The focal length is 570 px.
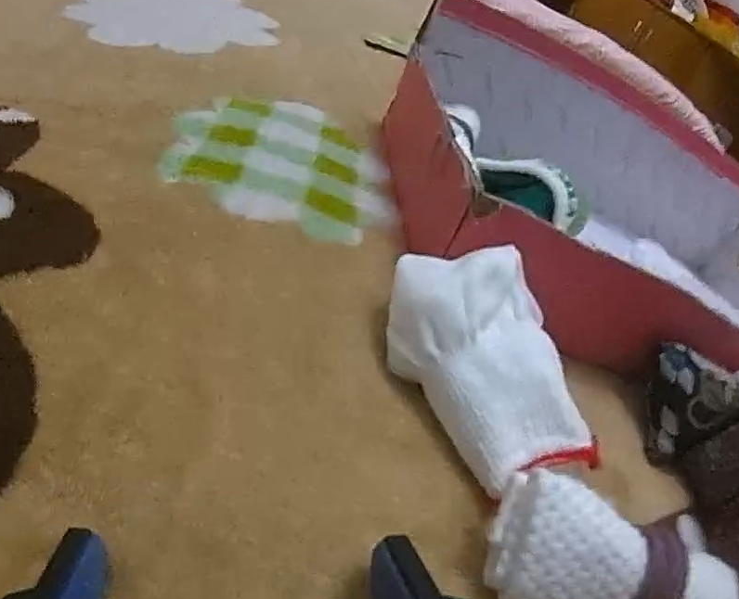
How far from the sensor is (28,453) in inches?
4.28

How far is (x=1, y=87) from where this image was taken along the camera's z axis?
22.9 cm

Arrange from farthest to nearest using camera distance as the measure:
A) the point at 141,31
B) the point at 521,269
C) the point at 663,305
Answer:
the point at 141,31 > the point at 663,305 > the point at 521,269

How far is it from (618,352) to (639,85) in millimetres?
1016

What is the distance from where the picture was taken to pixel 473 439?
0.155 metres

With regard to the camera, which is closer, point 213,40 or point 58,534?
point 58,534

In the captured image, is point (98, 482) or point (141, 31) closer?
point (98, 482)

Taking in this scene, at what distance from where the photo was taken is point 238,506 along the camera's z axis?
0.122 metres

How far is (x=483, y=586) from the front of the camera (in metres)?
0.133

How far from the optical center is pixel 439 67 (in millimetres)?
305

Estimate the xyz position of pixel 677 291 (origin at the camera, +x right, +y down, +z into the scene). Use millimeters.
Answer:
(123, -8, 202)

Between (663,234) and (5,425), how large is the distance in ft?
1.364

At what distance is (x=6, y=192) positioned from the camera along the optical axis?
0.557ft

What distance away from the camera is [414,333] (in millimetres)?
165

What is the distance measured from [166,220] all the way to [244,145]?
7.1cm

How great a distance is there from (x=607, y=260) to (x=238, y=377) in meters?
0.135

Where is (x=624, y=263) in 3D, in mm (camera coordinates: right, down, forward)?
(94, -16, 194)

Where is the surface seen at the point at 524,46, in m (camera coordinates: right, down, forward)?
(0.096, -0.147, 0.301)

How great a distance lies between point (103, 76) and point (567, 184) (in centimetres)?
24.0

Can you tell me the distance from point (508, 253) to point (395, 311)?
42mm

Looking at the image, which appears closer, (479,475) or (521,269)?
(479,475)

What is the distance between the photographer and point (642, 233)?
381 millimetres

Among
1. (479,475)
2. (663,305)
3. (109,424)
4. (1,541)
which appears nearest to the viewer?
(1,541)
